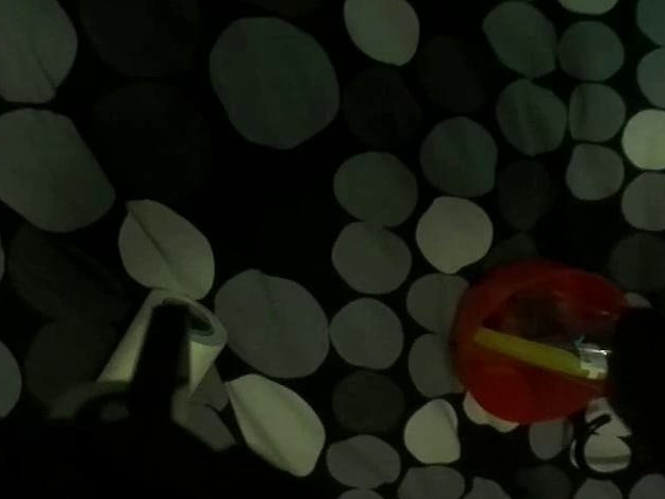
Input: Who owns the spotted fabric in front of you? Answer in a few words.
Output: Can't tell from the photo.
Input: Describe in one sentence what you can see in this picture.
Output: In dim light, a dark fabric with pale and grey rounded spots fills the view, with a red rounded object crossed by a yellow strip on the right, a pale tube-like object at the lower left, and dark gripper parts along the edges.
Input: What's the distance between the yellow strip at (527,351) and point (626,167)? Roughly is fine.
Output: That's roughly 139 millimeters.
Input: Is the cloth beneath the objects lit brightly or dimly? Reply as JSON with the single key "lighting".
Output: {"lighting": "dim"}
